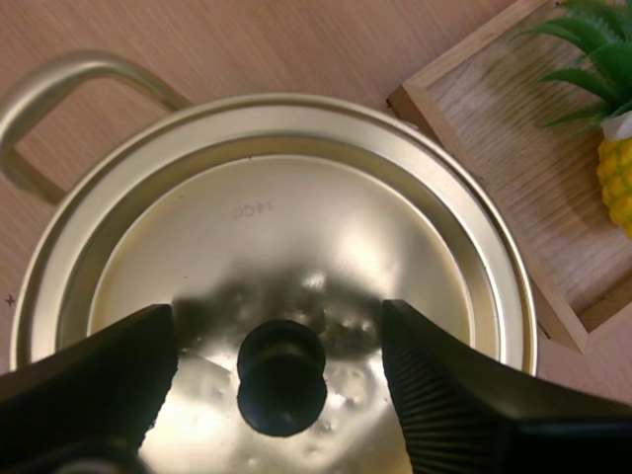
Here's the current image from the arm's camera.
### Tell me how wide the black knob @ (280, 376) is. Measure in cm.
2.3 cm

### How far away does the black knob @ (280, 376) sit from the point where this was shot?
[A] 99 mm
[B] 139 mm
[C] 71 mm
[A] 99 mm

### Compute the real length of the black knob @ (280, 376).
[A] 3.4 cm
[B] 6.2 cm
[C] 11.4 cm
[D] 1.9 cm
[A] 3.4 cm

